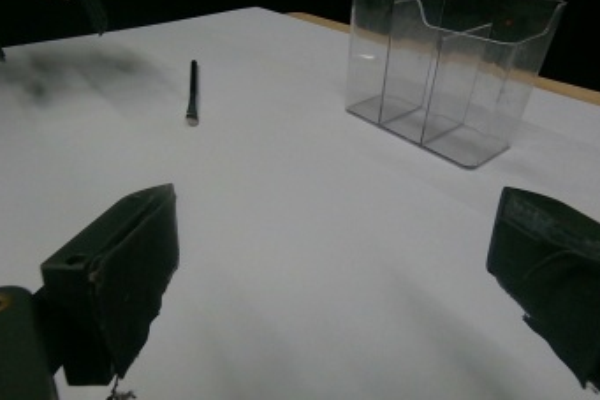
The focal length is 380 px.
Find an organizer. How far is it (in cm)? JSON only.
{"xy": [449, 41], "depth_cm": 23.8}
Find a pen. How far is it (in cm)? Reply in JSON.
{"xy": [192, 120], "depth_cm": 32.5}
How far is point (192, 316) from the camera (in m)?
0.17
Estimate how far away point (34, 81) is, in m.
0.40
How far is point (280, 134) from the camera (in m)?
0.31
